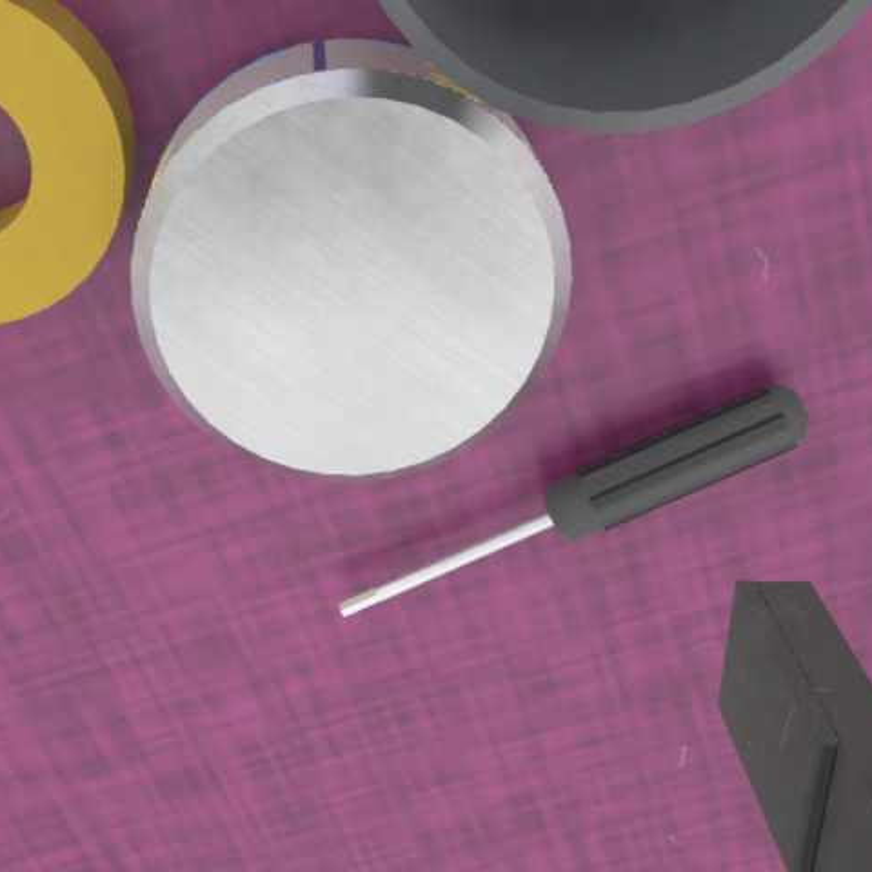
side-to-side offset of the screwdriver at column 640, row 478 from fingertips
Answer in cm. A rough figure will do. It comes to 7 cm to the right.
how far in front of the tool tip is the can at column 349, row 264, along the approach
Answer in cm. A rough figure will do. 10 cm forward.
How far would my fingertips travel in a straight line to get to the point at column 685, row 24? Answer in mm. 110 mm.
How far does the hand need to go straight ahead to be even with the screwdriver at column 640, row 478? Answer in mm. About 125 mm.
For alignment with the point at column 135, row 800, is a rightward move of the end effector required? No.
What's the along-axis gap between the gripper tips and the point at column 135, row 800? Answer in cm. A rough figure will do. 14 cm forward.
